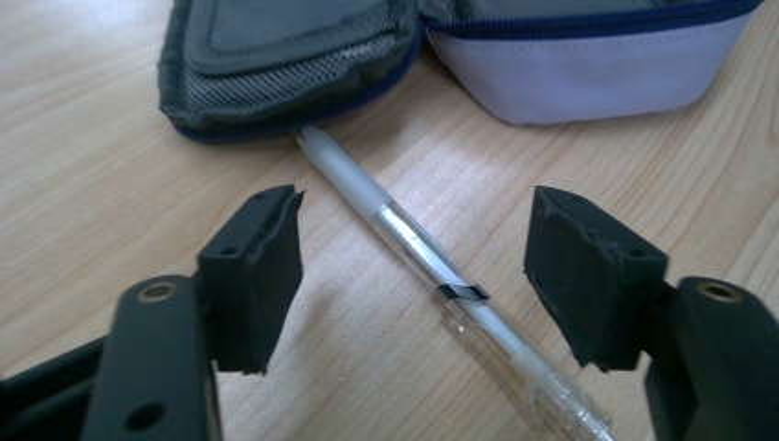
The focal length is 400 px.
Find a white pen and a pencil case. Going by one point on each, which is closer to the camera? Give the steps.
White pen: pixel (561, 410), depth ≈ 10.5 cm
Pencil case: pixel (274, 65), depth ≈ 13.7 cm
Depths: 10.5 < 13.7
Closer to the camera: white pen
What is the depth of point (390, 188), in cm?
14.4
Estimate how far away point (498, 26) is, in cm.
13.2
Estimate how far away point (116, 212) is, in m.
0.138
